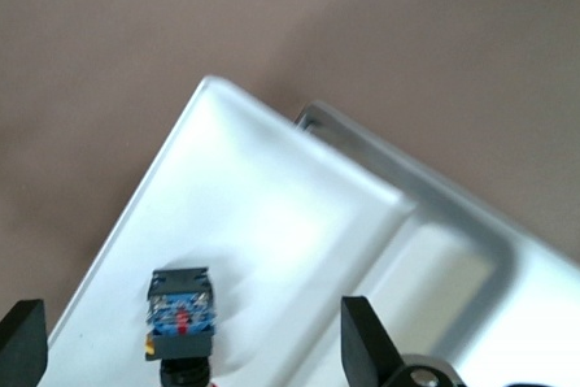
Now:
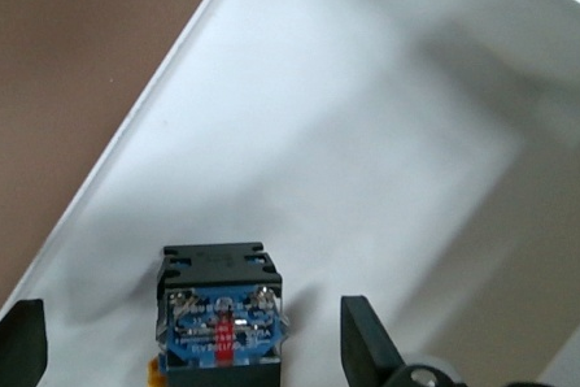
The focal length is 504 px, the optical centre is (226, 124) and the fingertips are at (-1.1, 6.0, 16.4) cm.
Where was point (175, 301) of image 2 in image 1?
[155, 302]
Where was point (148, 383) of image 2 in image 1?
[145, 344]
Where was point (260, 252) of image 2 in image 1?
[204, 274]
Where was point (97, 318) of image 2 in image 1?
[120, 310]
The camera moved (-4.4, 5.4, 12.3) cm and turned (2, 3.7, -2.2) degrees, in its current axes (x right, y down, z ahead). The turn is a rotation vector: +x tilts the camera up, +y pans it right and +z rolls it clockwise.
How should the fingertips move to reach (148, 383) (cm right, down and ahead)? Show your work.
Match in image 1: (145, 344)
Lens distortion: small
With the camera's turn undone = (145, 344) rotated by (-2, -3.7, 2.2) degrees = (101, 364)
Parallax in x = 101 - 148 = -47 px
Pixels from centre = 101 - 226 = -125 px
Depth = (focal length * move right - pixels from centre * move ahead) / parallax = (504 * (-4.4) - (-125) * 12.3) / (-47) = (-2217.6 - (-1537.5)) / (-47) = -680.1 / (-47) = 14.5 cm
Right of the camera = (x - centre x) * depth / focal length = (148 - 226) * 14.5 / 504 = -2.2 cm
Down from the camera = (y - centre y) * depth / focal length = (383 - 124) * 14.5 / 504 = 7.5 cm
Offset = (right, down, depth) - fingertips = (-2.2, 7.5, 14.5) - (-1.1, 6.0, 16.4) = (-1.1, 1.5, -1.9) cm
Between the fingers? maybe
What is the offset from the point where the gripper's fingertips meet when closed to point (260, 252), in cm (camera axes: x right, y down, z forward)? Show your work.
Match in image 1: (204, 274)
Lens distortion: small
With the camera's turn undone = (204, 274) rotated by (-2, -3.7, 2.2) degrees = (165, 293)
Parallax in x = 165 - 260 = -95 px
Pixels from centre = 165 - 226 = -61 px
Depth = (focal length * move right - pixels from centre * move ahead) / parallax = (504 * (-4.4) - (-61) * 12.3) / (-95) = (-2217.6 - (-750.3)) / (-95) = -1467.3 / (-95) = 15.4 cm
Right of the camera = (x - centre x) * depth / focal length = (260 - 226) * 15.4 / 504 = 1.0 cm
Down from the camera = (y - centre y) * depth / focal length = (252 - 124) * 15.4 / 504 = 3.9 cm
Offset = (right, down, depth) - fingertips = (1.0, 3.9, 15.4) - (-1.1, 6.0, 16.4) = (2.1, -2.1, -1.0) cm
Between the fingers? no
